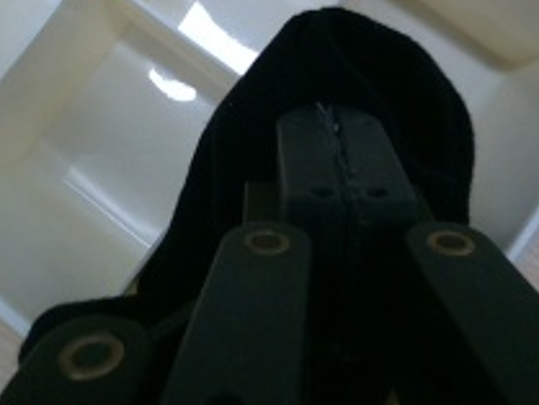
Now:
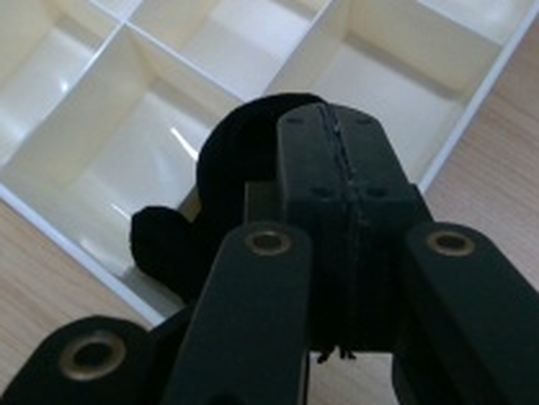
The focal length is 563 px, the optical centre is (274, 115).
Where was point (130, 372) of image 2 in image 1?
on the gripper
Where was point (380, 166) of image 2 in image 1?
on the gripper
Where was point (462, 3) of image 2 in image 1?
out of view
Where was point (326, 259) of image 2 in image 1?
on the gripper
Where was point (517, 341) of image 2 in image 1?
on the gripper
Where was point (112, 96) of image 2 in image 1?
[75, 57]
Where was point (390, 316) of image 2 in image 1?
on the gripper
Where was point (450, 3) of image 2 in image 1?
out of view
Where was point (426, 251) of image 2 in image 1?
on the gripper
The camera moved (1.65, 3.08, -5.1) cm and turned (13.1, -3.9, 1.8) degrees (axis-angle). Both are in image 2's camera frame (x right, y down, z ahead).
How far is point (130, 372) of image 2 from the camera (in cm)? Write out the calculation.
Match in image 1: it moves with the camera, so can't triangulate
Estimated depth: about 5.4 cm
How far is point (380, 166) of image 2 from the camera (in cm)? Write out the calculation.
Match in image 1: it moves with the camera, so can't triangulate
Estimated depth: about 9.0 cm
